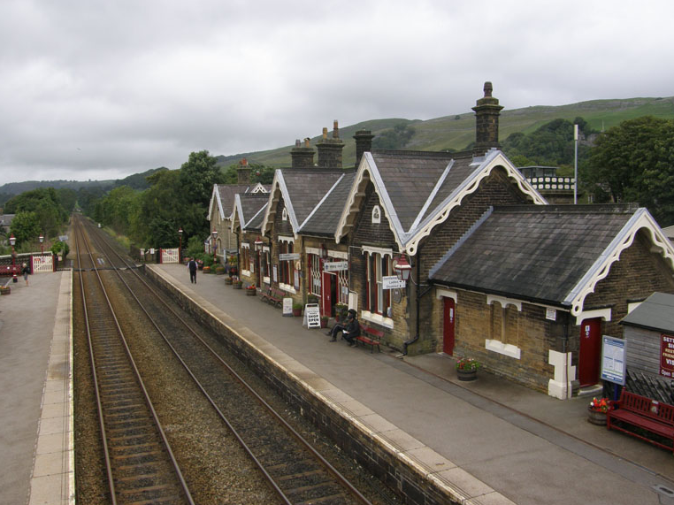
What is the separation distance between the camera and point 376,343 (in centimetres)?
1625

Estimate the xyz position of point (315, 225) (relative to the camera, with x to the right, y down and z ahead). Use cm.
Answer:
(-85, -107, 2137)

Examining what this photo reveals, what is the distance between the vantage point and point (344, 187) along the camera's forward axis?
22.6 meters

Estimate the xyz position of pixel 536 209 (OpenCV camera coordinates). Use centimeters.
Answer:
(534, -116, 1464)

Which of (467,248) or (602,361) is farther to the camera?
(467,248)

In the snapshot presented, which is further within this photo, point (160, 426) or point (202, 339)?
point (202, 339)

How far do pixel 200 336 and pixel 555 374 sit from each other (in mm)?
13905

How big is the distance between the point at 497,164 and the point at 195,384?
1079cm

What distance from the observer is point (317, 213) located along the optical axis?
22291mm

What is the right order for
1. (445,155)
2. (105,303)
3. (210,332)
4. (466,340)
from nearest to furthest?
(466,340) < (445,155) < (210,332) < (105,303)

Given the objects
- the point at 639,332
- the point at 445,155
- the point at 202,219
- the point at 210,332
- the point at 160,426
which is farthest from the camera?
the point at 202,219

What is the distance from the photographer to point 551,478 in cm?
839

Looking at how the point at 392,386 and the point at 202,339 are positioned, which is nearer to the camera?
the point at 392,386

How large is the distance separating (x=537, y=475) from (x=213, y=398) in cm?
854

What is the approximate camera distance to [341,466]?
33.6 feet

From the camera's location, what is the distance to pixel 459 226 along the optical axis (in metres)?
15.8

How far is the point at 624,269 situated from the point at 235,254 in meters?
27.4

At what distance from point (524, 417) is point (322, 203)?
45.2 feet

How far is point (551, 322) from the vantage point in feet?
38.4

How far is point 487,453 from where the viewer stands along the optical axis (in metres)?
9.28

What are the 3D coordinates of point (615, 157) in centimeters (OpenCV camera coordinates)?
(2174, -740, 4272)

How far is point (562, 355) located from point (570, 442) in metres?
2.22

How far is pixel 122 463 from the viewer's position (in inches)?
422
